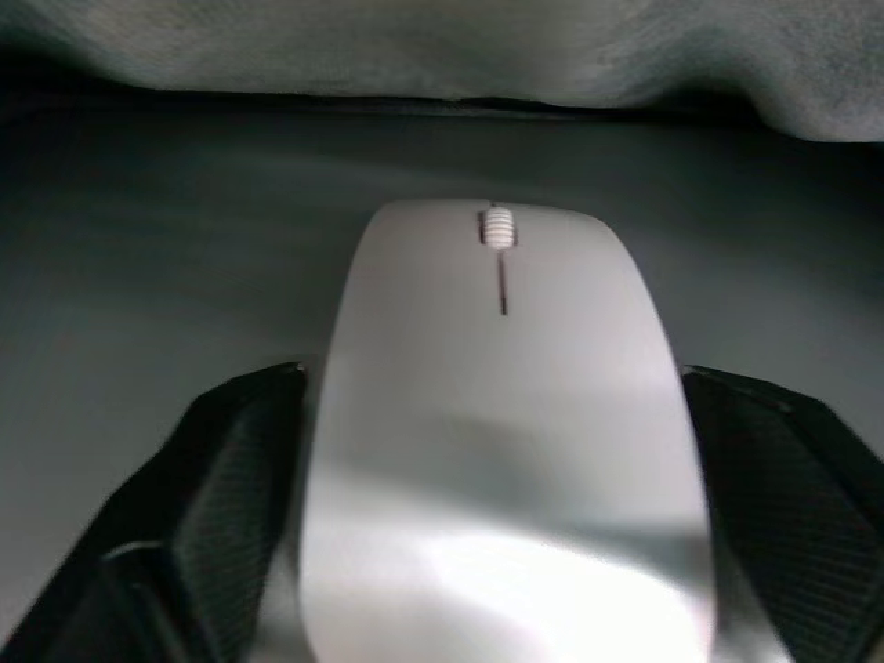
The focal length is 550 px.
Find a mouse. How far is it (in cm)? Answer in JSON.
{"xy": [504, 497], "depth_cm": 6.9}
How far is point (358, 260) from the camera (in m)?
0.098
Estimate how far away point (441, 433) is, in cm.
7.3
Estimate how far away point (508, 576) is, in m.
0.066
